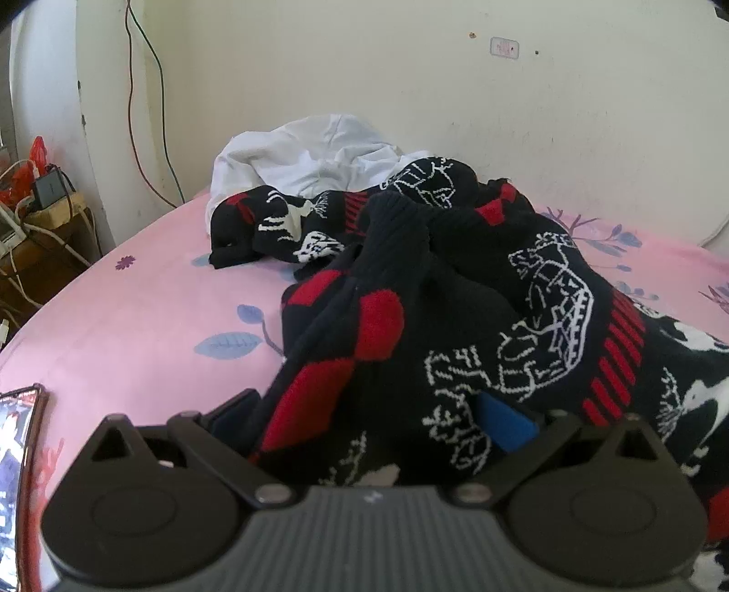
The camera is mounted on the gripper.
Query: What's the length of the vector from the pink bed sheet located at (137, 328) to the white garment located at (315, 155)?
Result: Roughly 24.8 cm.
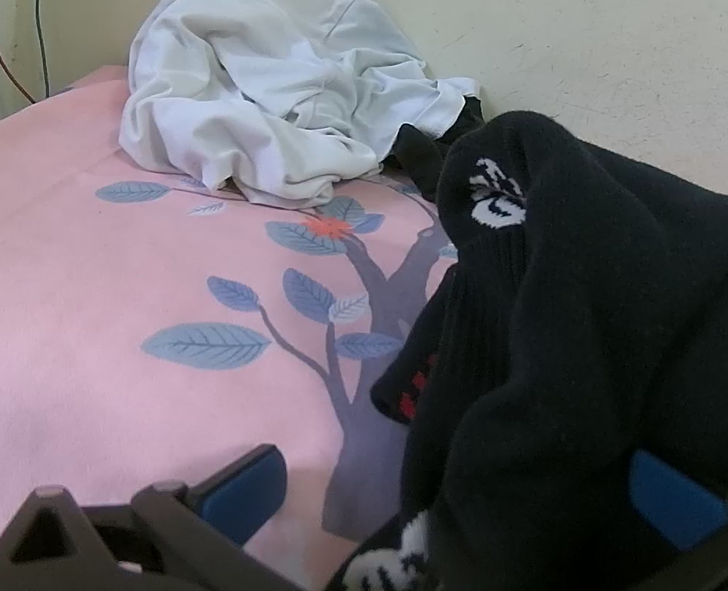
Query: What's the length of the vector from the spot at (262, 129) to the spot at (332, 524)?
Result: Roughly 18.9 cm.
